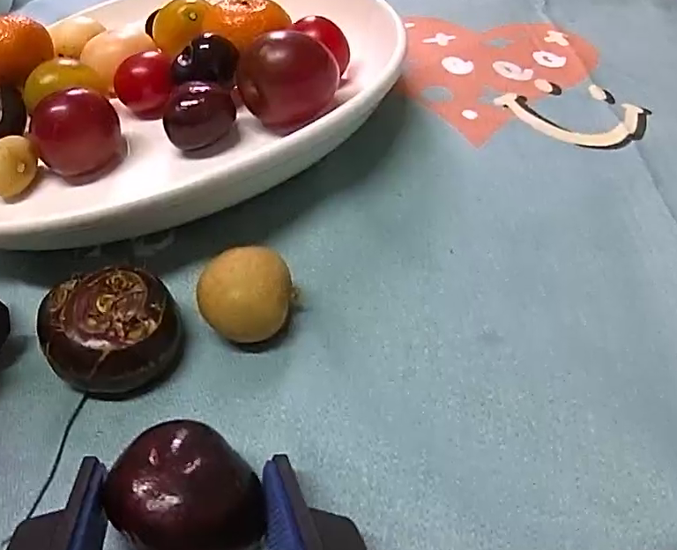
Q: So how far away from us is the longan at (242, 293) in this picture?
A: 14.3 cm.
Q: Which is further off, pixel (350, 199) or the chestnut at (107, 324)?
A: Pixel (350, 199).
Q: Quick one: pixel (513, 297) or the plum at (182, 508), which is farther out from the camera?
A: Pixel (513, 297).
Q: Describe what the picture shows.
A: A gripper with blue-lined jaws is at a dark, shiny, rounded object on a blue-green cloth, with a couple of brown and tan round items nearby and a white dish of assorted small fruits behind them.
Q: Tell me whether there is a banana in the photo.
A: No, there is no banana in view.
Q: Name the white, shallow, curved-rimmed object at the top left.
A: It is a white dish.
